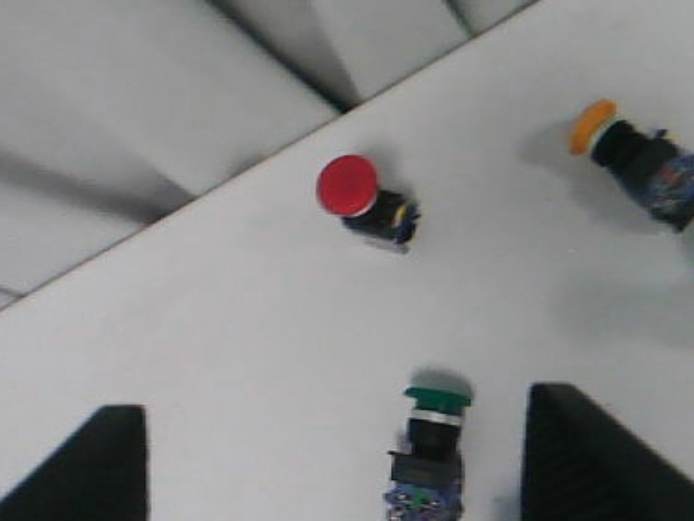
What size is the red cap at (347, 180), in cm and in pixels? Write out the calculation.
Physical span ≈ 3.5 cm
Edges: (347, 156), (347, 215)
Span in pixels = 215 − 156 = 59 px
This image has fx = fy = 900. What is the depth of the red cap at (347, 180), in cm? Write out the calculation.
Depth = focal length × physical span ÷ span in pixels = 900 × 3.5 ÷ 59 = 53.4 cm
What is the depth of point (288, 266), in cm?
60.9
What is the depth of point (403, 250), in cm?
56.7
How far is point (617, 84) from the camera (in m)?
0.55
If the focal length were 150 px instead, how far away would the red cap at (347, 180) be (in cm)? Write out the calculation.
Depth = focal length × physical span ÷ span in pixels = 150 × 3.5 ÷ 59 = 8.9 cm
